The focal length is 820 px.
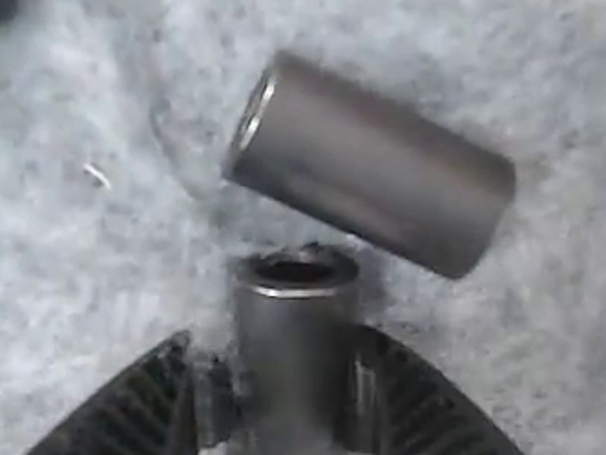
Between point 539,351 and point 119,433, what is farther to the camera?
point 539,351

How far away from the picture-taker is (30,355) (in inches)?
5.11

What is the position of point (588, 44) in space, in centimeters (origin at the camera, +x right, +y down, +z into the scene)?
(4.2, -2.7, 11.8)

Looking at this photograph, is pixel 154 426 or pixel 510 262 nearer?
pixel 154 426

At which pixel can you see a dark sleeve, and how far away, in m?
[287,406], 0.117 m

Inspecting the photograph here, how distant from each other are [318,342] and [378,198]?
2.2 centimetres

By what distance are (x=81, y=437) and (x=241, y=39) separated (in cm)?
5.7

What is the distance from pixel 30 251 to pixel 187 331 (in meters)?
0.026

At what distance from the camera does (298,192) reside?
0.115 meters

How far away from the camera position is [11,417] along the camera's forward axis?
0.436 ft

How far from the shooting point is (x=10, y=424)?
0.133 meters

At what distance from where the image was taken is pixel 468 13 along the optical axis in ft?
0.381

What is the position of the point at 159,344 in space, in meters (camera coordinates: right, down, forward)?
(-0.021, 0.017, 0.123)

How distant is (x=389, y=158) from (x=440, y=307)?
3.0 centimetres

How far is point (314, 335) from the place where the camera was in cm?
11.3

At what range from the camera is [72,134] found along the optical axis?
0.119 meters

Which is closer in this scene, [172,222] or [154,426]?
[154,426]

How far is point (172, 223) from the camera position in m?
0.125
